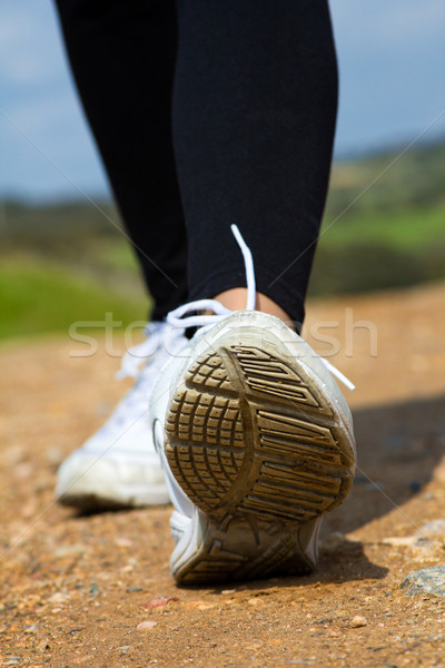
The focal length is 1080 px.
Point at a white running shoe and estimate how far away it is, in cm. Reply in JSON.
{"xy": [250, 443], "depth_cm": 47.4}
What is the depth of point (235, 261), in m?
0.506
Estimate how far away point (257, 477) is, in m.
0.482
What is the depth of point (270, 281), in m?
0.505
